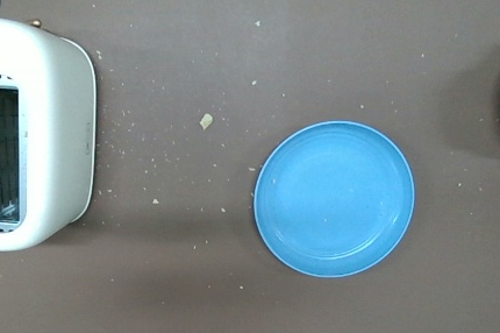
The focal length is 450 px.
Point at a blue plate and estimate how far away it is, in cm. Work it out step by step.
Location: (335, 185)
Endpoints: (255, 199), (413, 199)
Apparent span = 413 - 255 = 158 px
Real span ≈ 19.5 cm
Distance = focal length × real span / apparent span = 450 × 19.5 / 158 = 55.5 cm
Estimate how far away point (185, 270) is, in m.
0.608
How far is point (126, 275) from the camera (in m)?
0.612
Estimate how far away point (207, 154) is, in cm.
57.4
